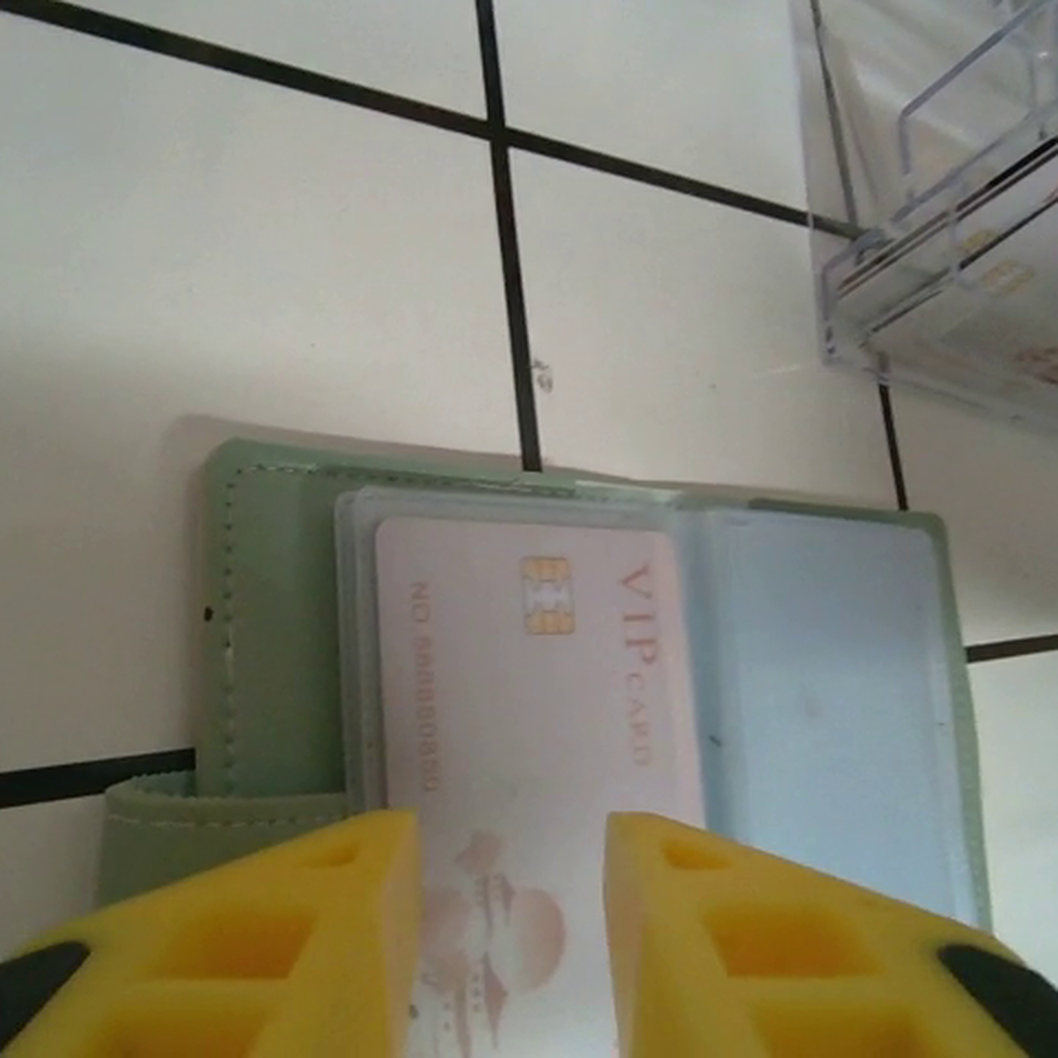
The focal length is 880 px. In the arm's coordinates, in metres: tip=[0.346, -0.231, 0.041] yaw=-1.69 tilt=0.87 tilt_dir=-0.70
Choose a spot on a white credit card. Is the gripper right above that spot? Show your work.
White credit card: pixel (536, 660)
Going straight down, the gripper lands at: (423, 835)
Offset right in the image ≈ 0.017 m
Offset up in the image ≈ 0.023 m
Image right, in the arm's axes = (cos(yaw), sin(yaw)) = (cos(-1.69), sin(-1.69)) = (-0.119, -0.993)
Image up, in the arm's axes = (-sin(yaw), cos(yaw)) = (0.993, -0.119)
Move = offset right × image right + offset up × image up = 0.017 × (-0.119, -0.993) + 0.023 × (0.993, -0.119) = (0.021, -0.020) m
Target = tip + move = (0.346, -0.231) + (0.021, -0.020) = (0.367, -0.251) m
Length of the move = √(0.021² + (-0.020)²) = 0.029 m
Lined up (within 0.02 m)? 0.029 ≥ 0.02, so no
